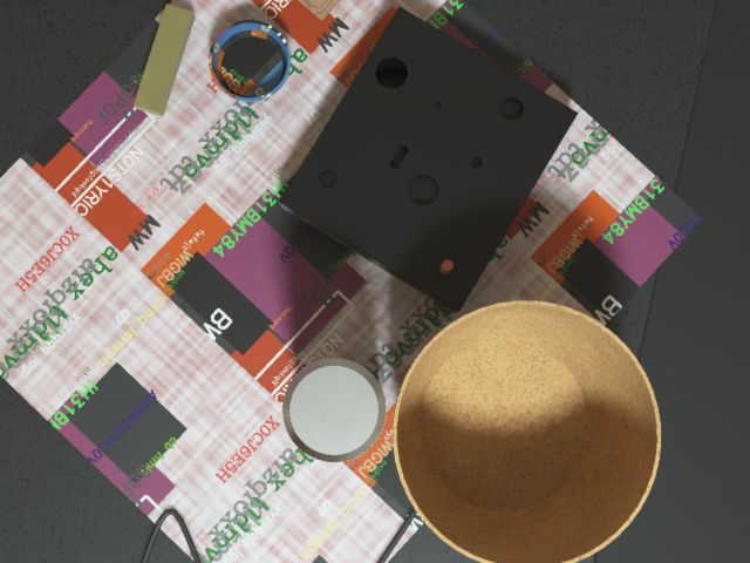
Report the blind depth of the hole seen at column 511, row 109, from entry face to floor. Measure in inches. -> 0.3
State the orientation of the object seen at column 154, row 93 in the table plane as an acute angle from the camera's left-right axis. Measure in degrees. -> 73
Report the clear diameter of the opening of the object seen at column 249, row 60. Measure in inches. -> 1.9
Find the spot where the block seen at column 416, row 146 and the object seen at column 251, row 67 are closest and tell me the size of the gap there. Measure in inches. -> 1.5
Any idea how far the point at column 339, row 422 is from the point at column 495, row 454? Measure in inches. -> 6.2
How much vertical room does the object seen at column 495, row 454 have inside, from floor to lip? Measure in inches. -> 4.1
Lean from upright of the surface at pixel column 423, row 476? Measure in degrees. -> 18
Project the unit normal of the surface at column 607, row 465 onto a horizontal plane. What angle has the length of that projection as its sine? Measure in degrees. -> 76
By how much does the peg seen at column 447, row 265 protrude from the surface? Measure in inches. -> 0.9
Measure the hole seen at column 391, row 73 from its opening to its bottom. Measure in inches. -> 1.1
